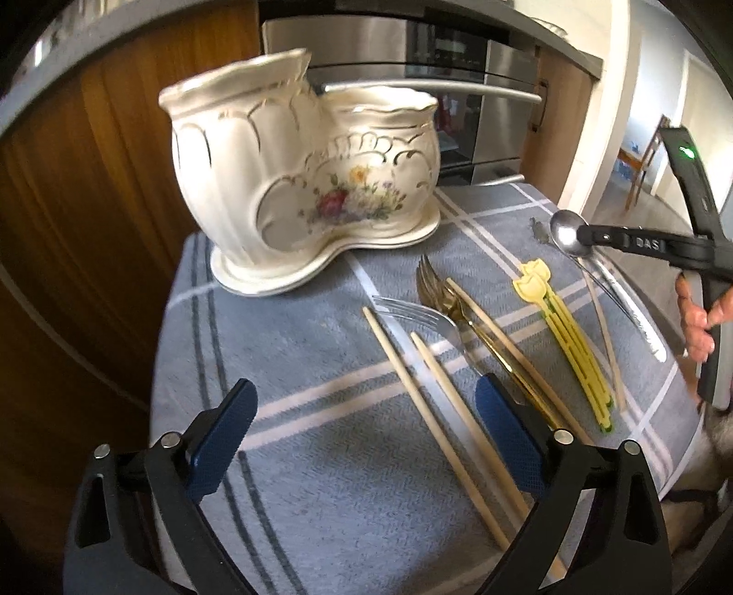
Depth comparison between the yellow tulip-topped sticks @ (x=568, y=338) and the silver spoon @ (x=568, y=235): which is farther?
The silver spoon.

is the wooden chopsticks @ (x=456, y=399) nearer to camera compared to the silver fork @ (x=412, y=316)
Yep.

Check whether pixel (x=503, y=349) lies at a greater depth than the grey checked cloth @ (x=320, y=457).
Yep.

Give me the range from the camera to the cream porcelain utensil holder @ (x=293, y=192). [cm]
Around 13.3 cm.

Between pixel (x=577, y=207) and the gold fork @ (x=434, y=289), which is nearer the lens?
The gold fork @ (x=434, y=289).

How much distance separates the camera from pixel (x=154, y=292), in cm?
Around 33.6 cm.

